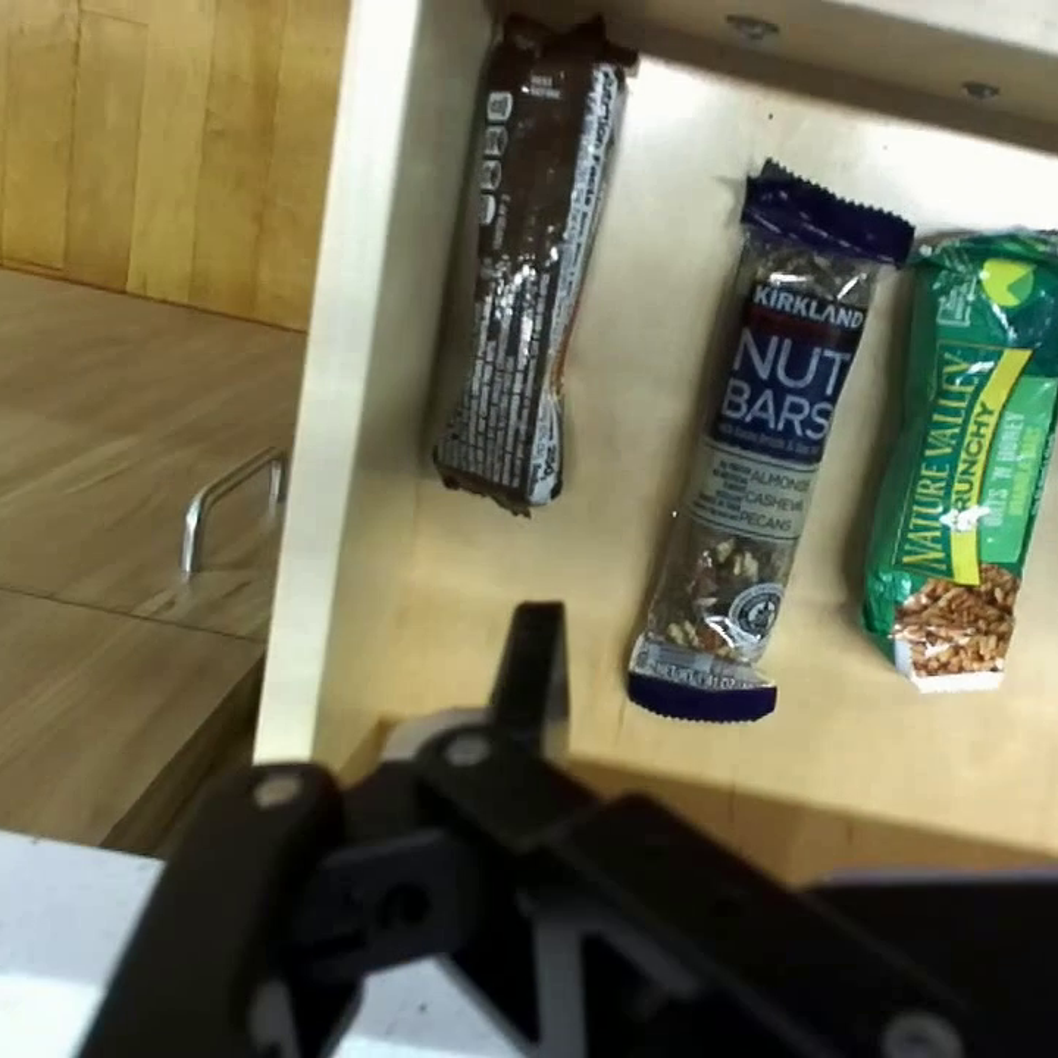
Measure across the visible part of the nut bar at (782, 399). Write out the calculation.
Actual span ~ 15.6 cm
Endpoints: (705, 719), (833, 194)
Span in the image = sqrt((833 - 705)**2 + (719 - 194)**2) = 540 px
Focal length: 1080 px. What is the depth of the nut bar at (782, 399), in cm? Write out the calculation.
Depth = focal length * actual span / span in the image = 1080 * 15.6 / 540 = 31.2 cm
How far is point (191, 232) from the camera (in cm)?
99.7
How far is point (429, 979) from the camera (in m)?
0.197
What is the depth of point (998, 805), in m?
0.346
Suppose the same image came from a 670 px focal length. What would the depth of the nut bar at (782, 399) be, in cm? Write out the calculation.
Depth = focal length * actual span / span in the image = 670 * 15.6 / 540 = 19.4 cm
